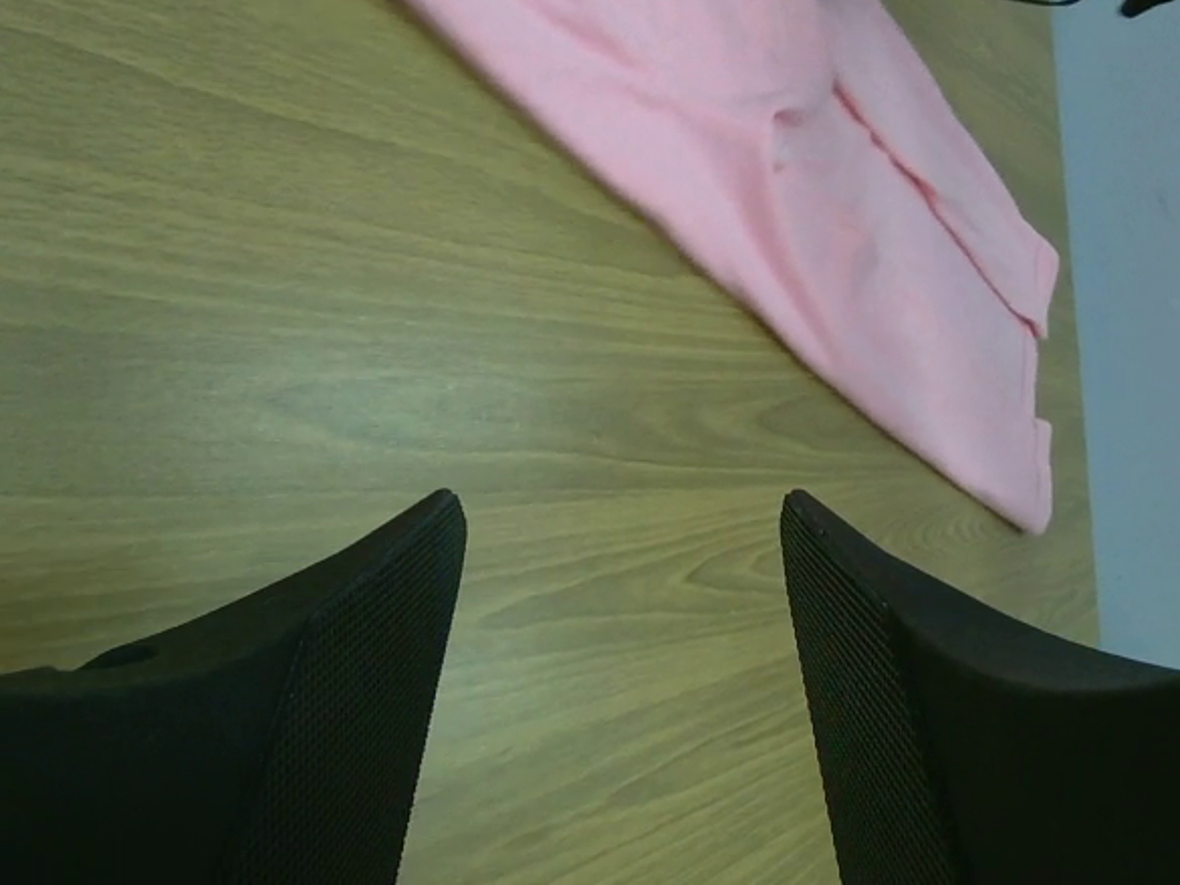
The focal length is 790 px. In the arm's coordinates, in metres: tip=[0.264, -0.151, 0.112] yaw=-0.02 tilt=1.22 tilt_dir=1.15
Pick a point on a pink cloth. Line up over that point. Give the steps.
Pink cloth: pixel (723, 67)
Spot straight below the gripper: (356, 511)
Error right in the picture ≈ 0.157 m
Error up in the picture ≈ 0.203 m
Picture right, in the arm's axes = (cos(yaw), sin(yaw)) = (cos(-0.02), sin(-0.02)) = (1.000, -0.020)
Picture up, in the arm's axes = (-sin(yaw), cos(yaw)) = (0.020, 1.000)
Move = error right × picture right + error up × picture up = 0.157 × (1.000, -0.020) + 0.203 × (0.020, 1.000) = (0.161, 0.200) m
Goal = tip + move = (0.264, -0.151) + (0.161, 0.200) = (0.425, 0.049) m
Distance to move = √(0.161² + 0.200²) = 0.257 m
Lined up before moving (within 0.02 m)? 0.257 ≥ 0.02, so no
